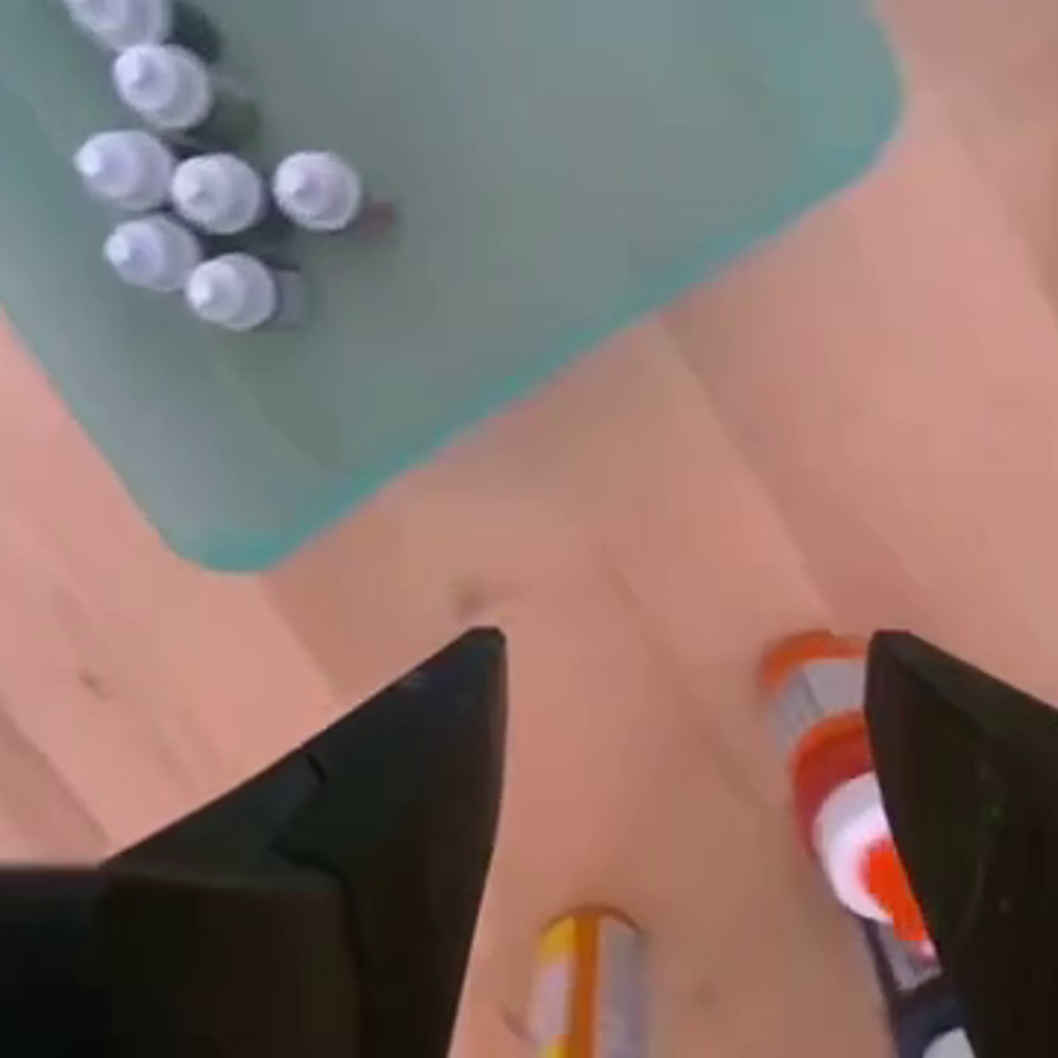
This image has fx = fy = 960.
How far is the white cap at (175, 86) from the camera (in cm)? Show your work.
Physical size ≈ 2.0 cm
Opposite edges: (116, 86), (210, 86)
Size in pixels = 210 - 116 = 94 px
Distance = focal length × physical size / size in pixels = 960 × 2.0 / 94 = 20.4 cm
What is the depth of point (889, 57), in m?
0.25
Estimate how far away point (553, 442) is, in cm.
27.3
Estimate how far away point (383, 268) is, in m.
0.26
